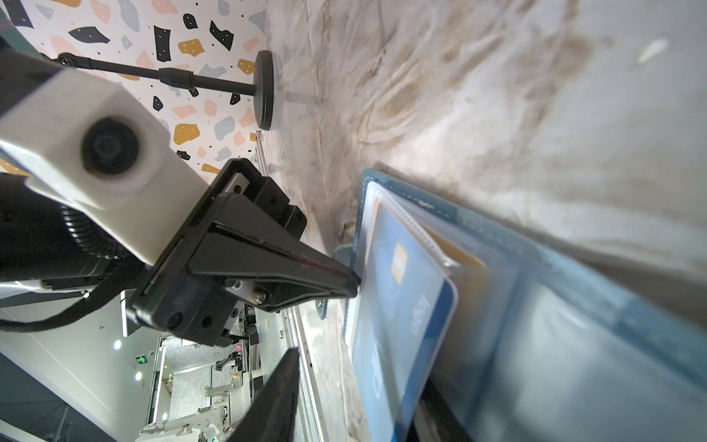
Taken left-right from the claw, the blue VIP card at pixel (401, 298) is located 17 mm to the right.
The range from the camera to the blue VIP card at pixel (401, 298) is 83 mm.
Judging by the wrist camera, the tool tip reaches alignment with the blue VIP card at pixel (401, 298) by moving up.
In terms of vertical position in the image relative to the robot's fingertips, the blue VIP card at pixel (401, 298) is further up.
